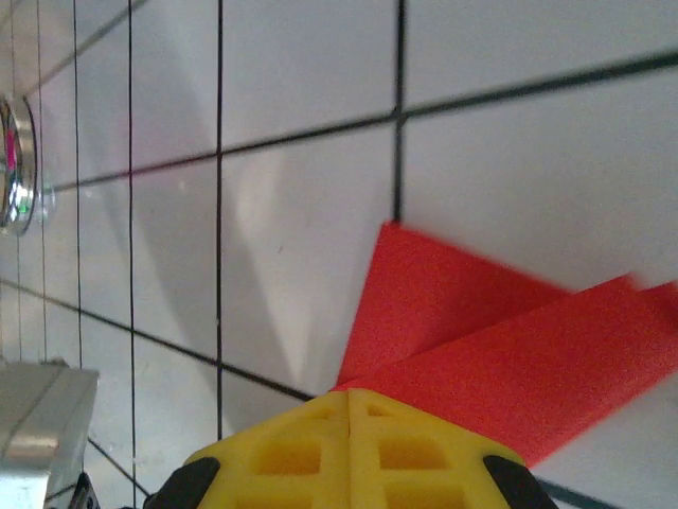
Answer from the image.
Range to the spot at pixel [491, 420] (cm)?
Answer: 10.8 cm
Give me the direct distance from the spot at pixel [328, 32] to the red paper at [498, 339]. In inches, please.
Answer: 4.6 in
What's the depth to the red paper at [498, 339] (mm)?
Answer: 106 mm
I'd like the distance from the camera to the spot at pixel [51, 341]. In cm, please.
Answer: 38.9 cm
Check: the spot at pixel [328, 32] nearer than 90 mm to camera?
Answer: no
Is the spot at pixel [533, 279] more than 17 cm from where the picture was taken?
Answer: no
